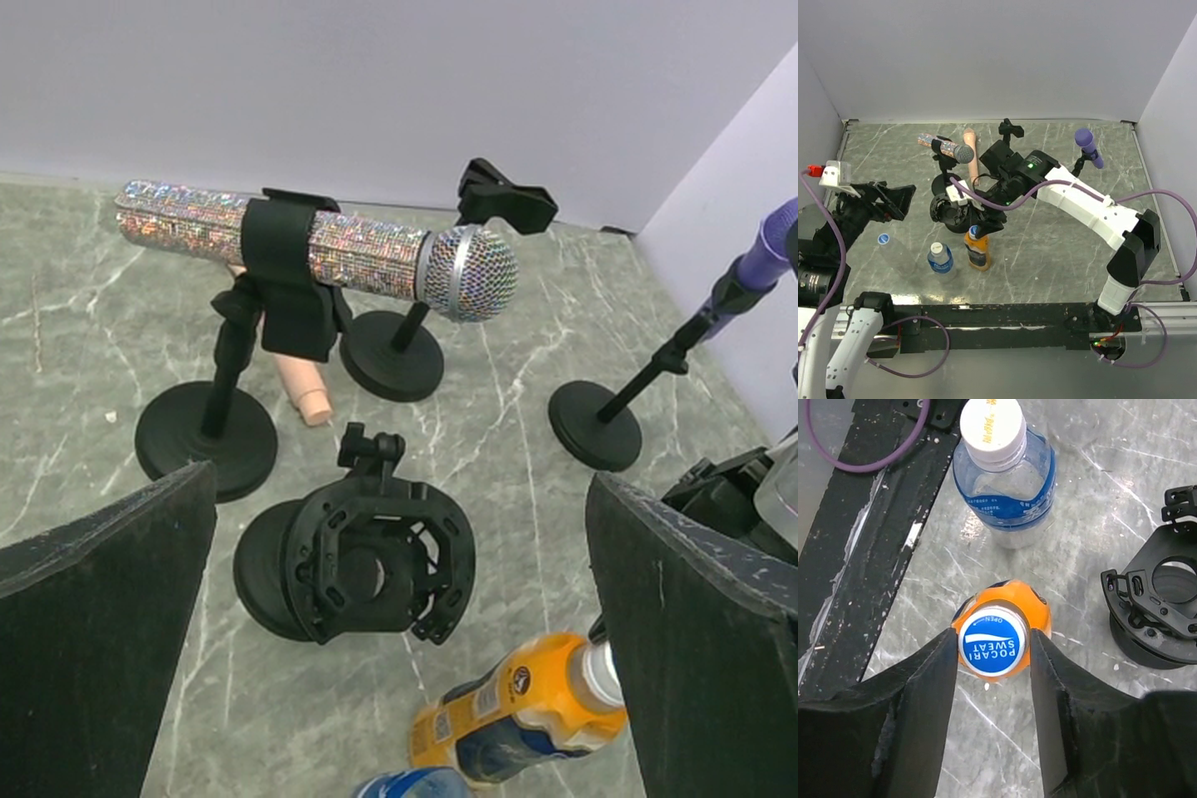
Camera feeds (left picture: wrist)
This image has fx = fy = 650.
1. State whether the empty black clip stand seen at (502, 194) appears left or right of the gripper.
Right.
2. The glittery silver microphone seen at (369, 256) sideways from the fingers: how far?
Left 2.5 cm.
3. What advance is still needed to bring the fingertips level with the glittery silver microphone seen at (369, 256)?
19.0 cm.
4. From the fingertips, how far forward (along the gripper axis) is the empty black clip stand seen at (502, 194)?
36.0 cm.
